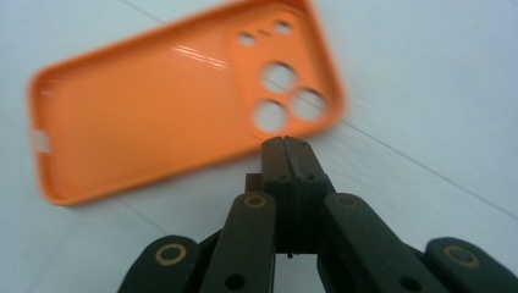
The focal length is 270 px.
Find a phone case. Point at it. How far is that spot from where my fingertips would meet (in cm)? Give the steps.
Where the fingertips would meet: at (279, 166), depth ≈ 11.2 cm
Phone case: at (148, 106), depth ≈ 13.9 cm
Forward = object depth − fingertip depth = 13.9 − 11.2 = 2.7 cm
Right of the fingertips ≈ -6.7 cm
Down from the fingertips ≈ -2.9 cm
Total distance = √(forward² + right² + down²) = √(2.7² + (-6.7)² + (-2.9)²) = 7.8 cm
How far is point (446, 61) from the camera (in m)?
0.128
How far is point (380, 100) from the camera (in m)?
0.128
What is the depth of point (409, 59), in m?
0.130
